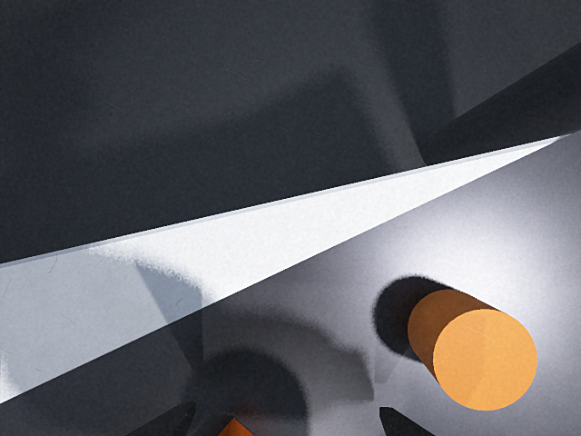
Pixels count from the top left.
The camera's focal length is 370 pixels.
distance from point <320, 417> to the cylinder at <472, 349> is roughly 7 cm
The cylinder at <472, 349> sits 13 cm from the camera.
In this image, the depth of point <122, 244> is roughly 16 cm.
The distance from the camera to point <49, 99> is 90 cm.
